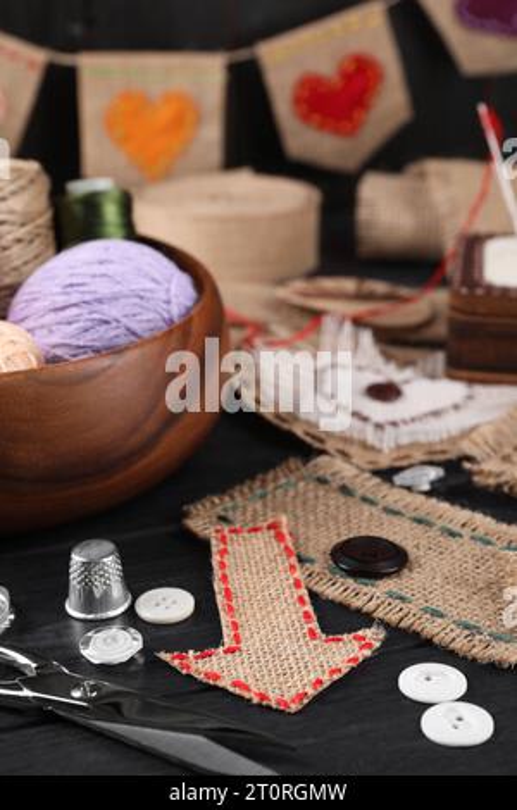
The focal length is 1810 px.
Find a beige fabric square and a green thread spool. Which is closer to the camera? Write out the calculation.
Beige fabric square: pixel (150, 114), depth ≈ 102.2 cm
Green thread spool: pixel (95, 212), depth ≈ 74.8 cm
Depths: 74.8 < 102.2
Closer: green thread spool
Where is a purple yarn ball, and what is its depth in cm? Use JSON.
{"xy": [100, 299], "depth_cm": 68.9}
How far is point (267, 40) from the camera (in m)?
1.059
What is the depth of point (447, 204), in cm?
95.2
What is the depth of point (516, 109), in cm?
109.9
